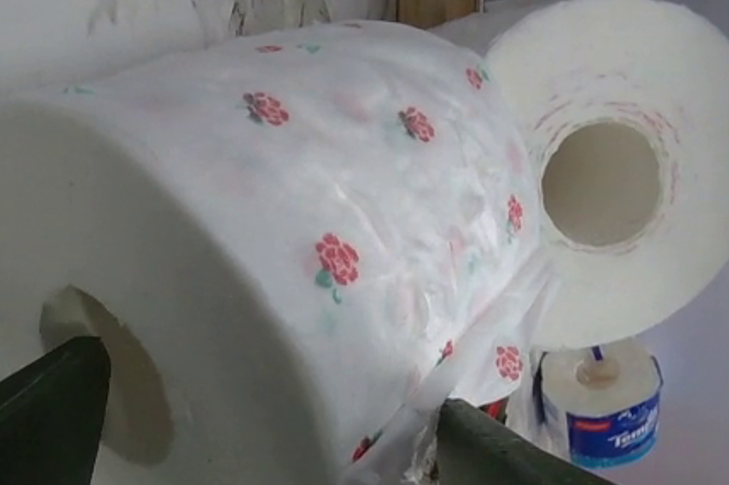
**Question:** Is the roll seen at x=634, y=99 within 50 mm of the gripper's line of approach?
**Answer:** no

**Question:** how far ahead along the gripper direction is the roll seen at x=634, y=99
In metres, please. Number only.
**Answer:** 0.098

